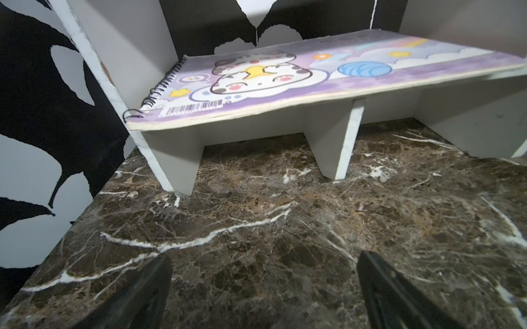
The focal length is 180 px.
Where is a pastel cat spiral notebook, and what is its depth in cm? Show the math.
Location: (213, 88)
Edge pixels: (146, 97), (468, 46)
Span in pixels = √((468 − 146)² + (97 − 46)²) = 326 px
Physical span ≈ 28.0 cm
Depth = focal length × physical span ÷ span in pixels = 180 × 28.0 ÷ 326 = 15.5 cm
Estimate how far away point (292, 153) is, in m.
0.286
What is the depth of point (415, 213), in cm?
19.1
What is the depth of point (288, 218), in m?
0.206
